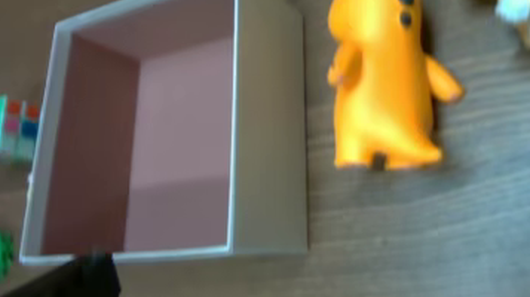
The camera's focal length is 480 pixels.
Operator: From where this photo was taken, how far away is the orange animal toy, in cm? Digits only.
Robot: 29.4
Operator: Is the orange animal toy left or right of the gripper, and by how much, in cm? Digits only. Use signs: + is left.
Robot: -2.9
